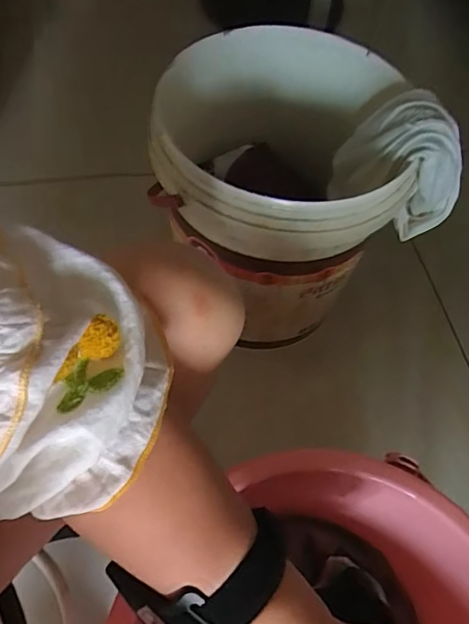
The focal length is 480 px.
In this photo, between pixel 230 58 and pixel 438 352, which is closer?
pixel 230 58

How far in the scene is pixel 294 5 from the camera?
133.8cm

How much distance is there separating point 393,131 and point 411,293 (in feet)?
1.52

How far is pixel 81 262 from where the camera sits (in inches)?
8.92

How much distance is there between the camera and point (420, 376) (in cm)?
88.8

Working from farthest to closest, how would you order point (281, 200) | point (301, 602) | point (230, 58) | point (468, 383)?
point (468, 383), point (230, 58), point (281, 200), point (301, 602)

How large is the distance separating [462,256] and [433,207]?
1.185 feet

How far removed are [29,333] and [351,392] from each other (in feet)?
2.60

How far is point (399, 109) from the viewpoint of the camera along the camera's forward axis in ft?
1.74

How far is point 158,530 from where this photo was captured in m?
0.22

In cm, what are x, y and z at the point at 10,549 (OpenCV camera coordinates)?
(-16.9, 18.0, 36.2)

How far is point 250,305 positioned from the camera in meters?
0.66

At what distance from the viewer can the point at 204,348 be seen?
0.28 metres

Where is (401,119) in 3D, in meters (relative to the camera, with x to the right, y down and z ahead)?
(0.182, -0.210, 0.523)

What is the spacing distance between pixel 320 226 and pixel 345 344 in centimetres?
48.4

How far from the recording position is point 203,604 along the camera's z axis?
0.22m

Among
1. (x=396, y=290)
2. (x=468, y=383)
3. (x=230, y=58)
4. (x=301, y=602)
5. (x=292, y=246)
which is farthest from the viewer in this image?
(x=396, y=290)

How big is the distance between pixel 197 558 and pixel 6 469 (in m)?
0.10

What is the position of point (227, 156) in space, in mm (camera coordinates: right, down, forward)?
(-11, -227, 700)

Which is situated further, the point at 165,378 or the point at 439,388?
the point at 439,388

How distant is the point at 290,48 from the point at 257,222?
0.27 meters

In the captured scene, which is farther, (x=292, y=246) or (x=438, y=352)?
(x=438, y=352)

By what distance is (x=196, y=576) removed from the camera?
0.22m
